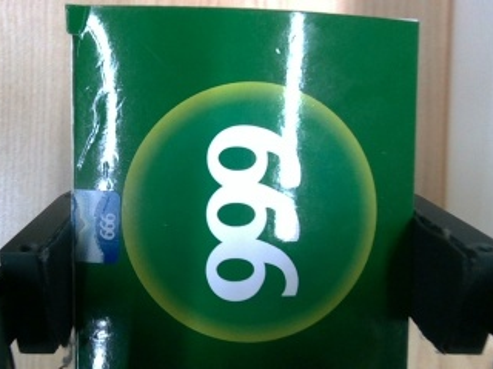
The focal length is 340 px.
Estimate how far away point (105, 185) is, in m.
0.075
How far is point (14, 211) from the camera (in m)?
0.140
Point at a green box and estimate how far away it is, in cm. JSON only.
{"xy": [245, 105], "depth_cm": 7.5}
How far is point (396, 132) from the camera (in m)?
0.077
